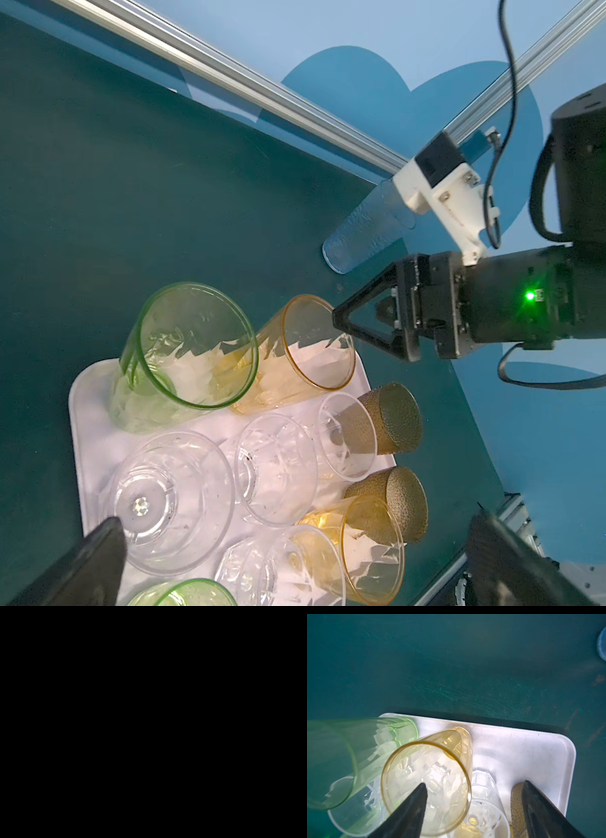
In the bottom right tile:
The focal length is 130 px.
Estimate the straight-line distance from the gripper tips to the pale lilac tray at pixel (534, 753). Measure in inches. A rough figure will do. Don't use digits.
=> seven inches
